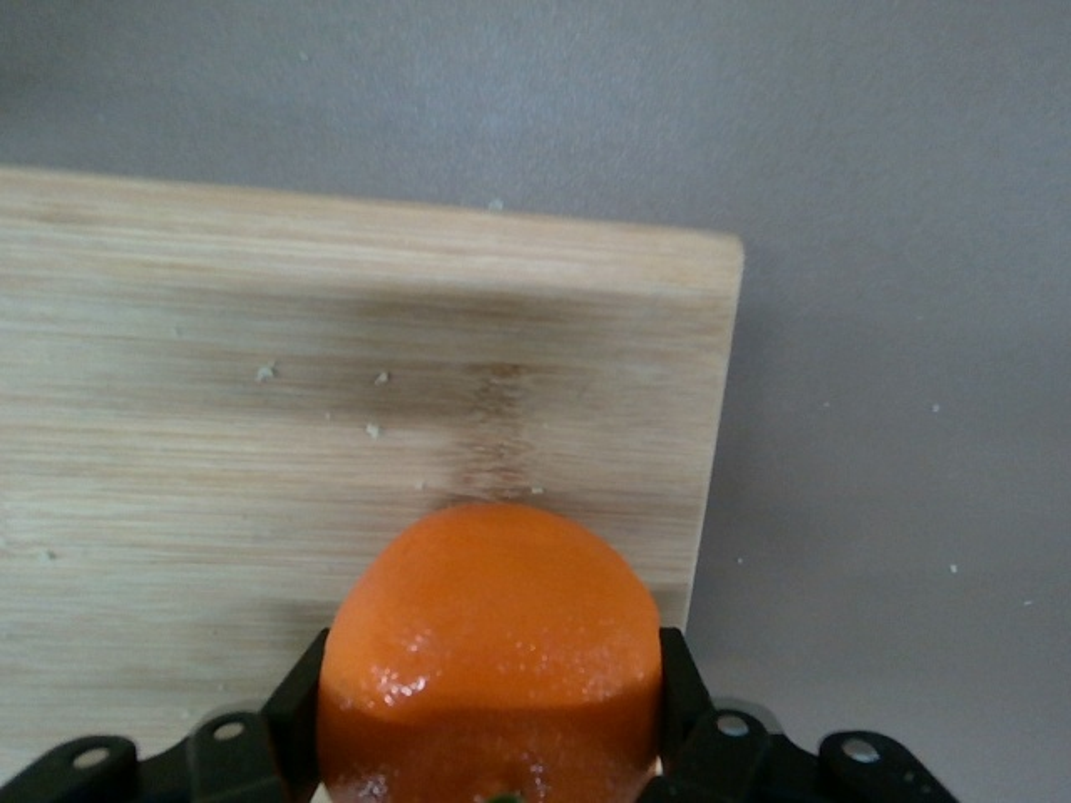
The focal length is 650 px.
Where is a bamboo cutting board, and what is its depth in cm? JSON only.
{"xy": [251, 377], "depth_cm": 15.0}
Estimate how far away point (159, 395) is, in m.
0.149
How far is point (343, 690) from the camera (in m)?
0.117
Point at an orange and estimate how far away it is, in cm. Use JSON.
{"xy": [492, 659], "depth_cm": 11.4}
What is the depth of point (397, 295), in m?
0.148
